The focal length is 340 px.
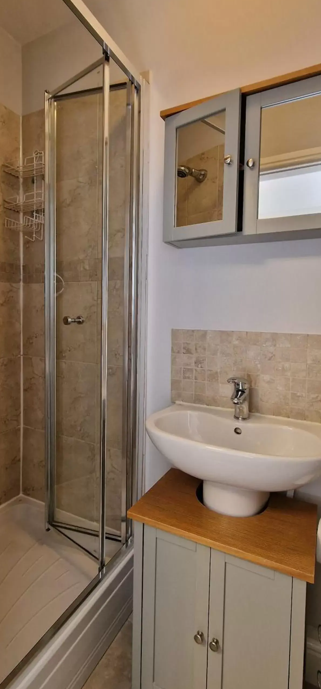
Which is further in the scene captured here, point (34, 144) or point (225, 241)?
point (34, 144)

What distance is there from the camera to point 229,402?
1290 mm

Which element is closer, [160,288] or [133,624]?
[133,624]

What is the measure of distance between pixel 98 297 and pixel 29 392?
0.77 m

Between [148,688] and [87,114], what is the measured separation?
201 cm

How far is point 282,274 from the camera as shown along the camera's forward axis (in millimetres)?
1170

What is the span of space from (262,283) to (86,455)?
1036 millimetres

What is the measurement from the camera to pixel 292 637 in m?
0.84

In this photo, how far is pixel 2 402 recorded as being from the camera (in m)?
1.74

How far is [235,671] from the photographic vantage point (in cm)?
91

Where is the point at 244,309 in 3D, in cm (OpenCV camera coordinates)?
(30, -13, 124)

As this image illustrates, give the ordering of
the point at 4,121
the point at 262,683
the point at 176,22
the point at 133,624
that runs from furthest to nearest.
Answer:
1. the point at 4,121
2. the point at 176,22
3. the point at 133,624
4. the point at 262,683

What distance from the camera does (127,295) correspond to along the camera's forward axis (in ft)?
4.59

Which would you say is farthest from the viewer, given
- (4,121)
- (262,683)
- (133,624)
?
(4,121)

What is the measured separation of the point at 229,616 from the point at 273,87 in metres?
1.47

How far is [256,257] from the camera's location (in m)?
1.21

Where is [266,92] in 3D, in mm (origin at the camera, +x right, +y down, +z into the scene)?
(324, -771, 1017)

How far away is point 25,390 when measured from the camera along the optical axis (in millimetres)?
1833

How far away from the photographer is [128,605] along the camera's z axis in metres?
1.37

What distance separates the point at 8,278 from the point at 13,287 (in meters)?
0.05

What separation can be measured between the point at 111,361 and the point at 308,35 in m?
1.31

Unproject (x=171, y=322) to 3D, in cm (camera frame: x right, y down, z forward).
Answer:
(4, -9, 140)
